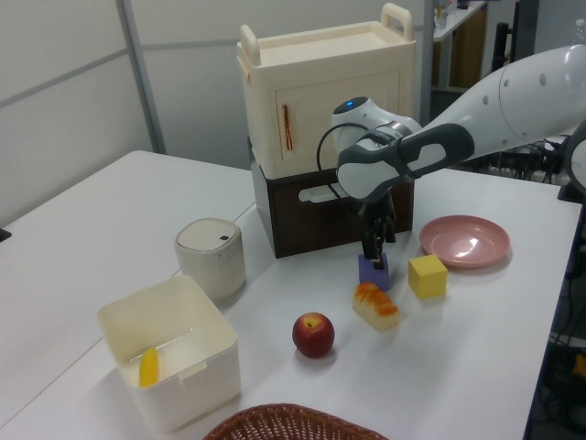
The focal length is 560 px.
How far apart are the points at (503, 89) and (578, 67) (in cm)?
9.2
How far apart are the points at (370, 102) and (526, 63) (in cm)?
31.5
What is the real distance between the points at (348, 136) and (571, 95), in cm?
40.4
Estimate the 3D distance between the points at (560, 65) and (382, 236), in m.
0.513
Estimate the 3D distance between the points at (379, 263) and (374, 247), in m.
0.055
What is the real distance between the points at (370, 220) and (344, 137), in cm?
18.4
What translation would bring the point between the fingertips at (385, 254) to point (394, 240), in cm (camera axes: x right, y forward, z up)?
2.2, 2.6, 2.8
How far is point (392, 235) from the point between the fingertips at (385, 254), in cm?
4.7
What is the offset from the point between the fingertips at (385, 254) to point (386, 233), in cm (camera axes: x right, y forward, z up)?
0.6, 2.2, 4.4
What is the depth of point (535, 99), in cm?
68.7
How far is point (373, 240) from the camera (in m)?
1.075
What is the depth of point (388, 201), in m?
1.080
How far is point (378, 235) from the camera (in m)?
1.112
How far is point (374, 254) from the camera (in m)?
1.089
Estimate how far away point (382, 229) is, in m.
1.109
